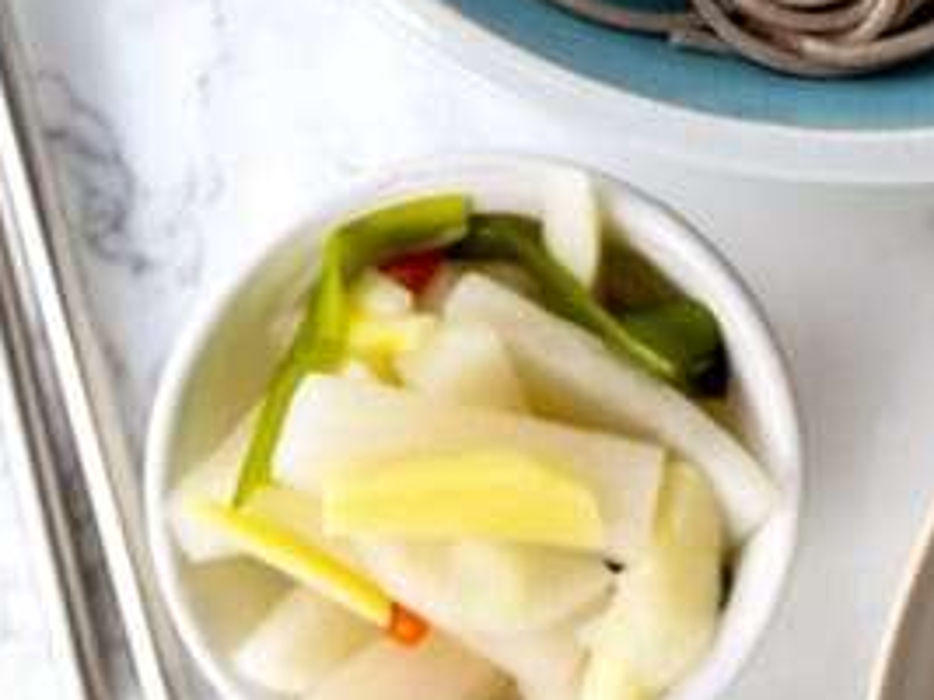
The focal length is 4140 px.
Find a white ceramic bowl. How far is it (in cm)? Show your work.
Location: (243, 376)
Edges: (166, 376), (792, 554)
Apparent size = sqrt((792 - 166)^2 + (554 - 376)^2) = 651 px
Physical size: about 7.9 cm
Distance = focal length * physical size / apparent size = 4140 * 7.9 / 651 = 50.2 cm
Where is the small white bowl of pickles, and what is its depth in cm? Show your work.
Location: (473, 481)
Edges: (197, 666), (753, 295)
Apparent size = sqrt((753 - 197)^2 + (666 - 295)^2) = 668 px
Physical size: about 8.1 cm
Distance = focal length * physical size / apparent size = 4140 * 8.1 / 668 = 50.2 cm
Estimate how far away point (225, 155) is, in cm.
53.3
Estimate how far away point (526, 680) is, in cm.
50.4
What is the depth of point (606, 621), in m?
0.500
